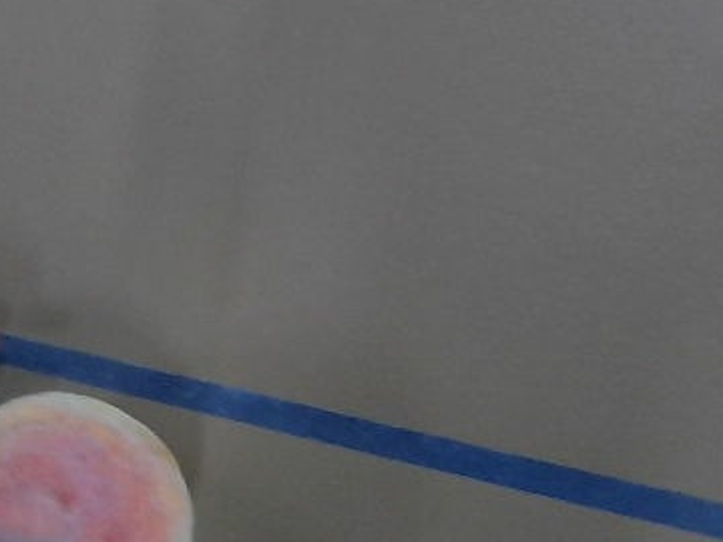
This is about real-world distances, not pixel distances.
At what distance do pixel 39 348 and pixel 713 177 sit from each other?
0.22 m

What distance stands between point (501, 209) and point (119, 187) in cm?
12.4

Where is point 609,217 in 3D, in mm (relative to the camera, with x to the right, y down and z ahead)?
(73, -16, 275)

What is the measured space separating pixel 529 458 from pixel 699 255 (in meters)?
0.08

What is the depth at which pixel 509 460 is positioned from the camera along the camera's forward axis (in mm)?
280

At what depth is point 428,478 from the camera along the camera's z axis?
286mm

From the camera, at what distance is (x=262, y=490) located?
29.4 centimetres

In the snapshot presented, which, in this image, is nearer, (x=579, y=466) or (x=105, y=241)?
(x=579, y=466)

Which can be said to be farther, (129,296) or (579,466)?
(129,296)

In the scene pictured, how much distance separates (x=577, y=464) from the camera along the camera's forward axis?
0.28 metres

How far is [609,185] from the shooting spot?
275 millimetres

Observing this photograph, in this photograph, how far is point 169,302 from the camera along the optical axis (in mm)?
298

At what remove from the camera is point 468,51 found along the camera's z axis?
284mm

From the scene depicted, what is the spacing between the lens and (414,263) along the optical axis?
284 millimetres

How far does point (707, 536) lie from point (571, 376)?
5.9 cm

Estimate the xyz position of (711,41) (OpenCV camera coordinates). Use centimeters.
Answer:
(10.3, -6.8, 27.2)

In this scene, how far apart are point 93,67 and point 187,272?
0.253 ft

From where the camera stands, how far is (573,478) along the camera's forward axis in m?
0.28

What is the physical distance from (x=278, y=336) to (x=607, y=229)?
105 mm

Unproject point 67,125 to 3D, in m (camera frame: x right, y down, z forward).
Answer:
(-0.099, -0.049, 0.307)

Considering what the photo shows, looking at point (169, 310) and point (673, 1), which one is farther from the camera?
point (169, 310)
